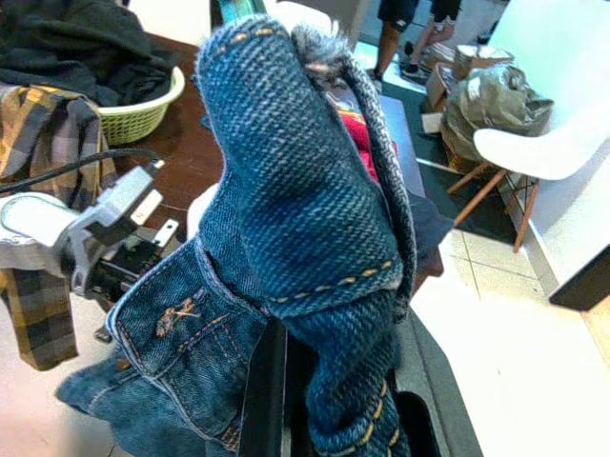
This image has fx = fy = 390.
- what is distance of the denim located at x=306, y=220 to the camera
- 6.2 centimeters
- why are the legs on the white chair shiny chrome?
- they aren't chrome, the chair's legs look like brown wood.
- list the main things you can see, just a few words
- denim garment, basket, plaid cloth, white chair, boxes, people's legs
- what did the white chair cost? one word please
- unknown
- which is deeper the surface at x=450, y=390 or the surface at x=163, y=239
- the surface at x=163, y=239
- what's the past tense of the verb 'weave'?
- the past tense of 'weave' is usually 'wove'.
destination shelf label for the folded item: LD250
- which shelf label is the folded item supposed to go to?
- it should go to the shelf labelled LD250.
